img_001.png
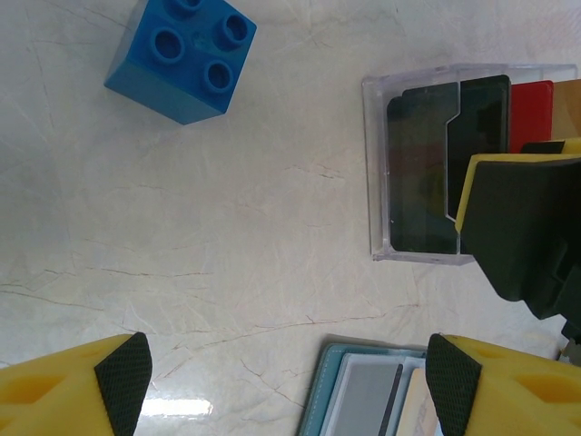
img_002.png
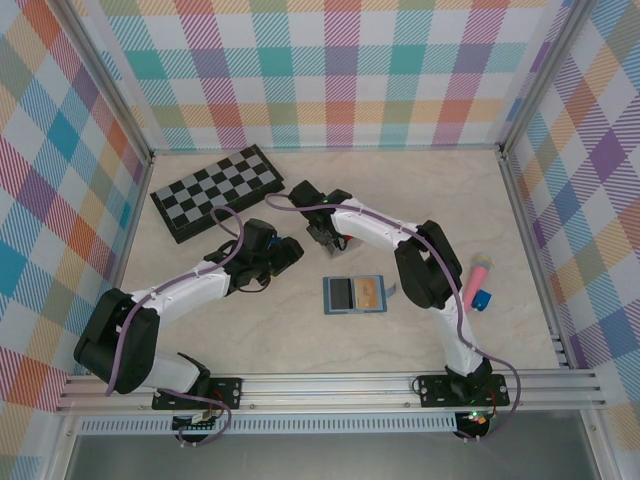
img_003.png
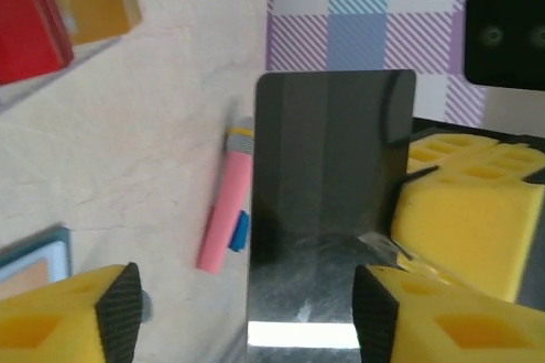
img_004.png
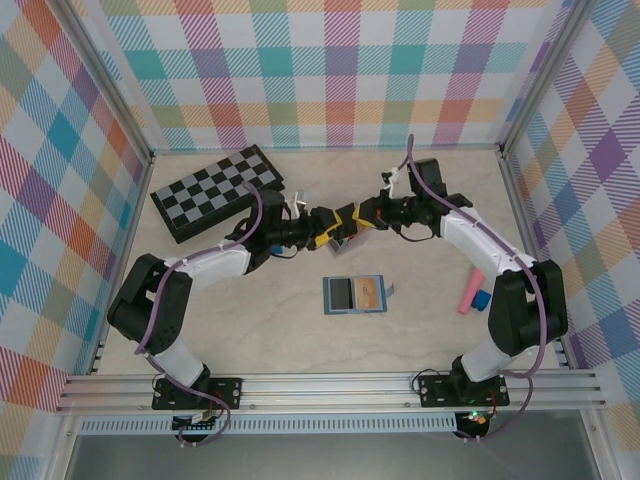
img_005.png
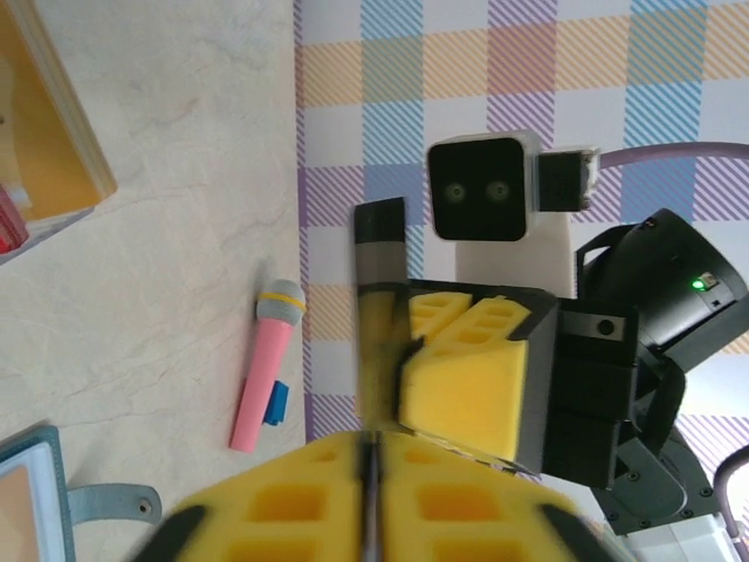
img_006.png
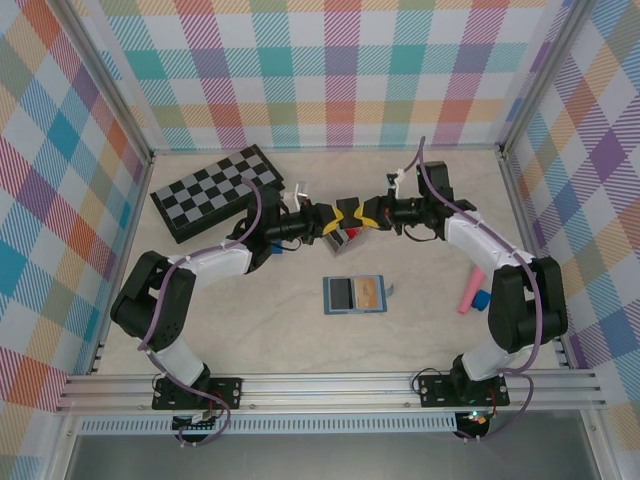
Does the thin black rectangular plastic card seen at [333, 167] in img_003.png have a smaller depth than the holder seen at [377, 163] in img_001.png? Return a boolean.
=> true
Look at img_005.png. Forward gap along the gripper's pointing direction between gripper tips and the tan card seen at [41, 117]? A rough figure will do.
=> ~10 cm
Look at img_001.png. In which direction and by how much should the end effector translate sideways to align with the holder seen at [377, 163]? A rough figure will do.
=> 5 cm right
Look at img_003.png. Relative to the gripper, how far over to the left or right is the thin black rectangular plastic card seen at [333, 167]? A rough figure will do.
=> 2 cm right
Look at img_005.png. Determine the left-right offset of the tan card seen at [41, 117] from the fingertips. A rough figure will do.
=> 11 cm left
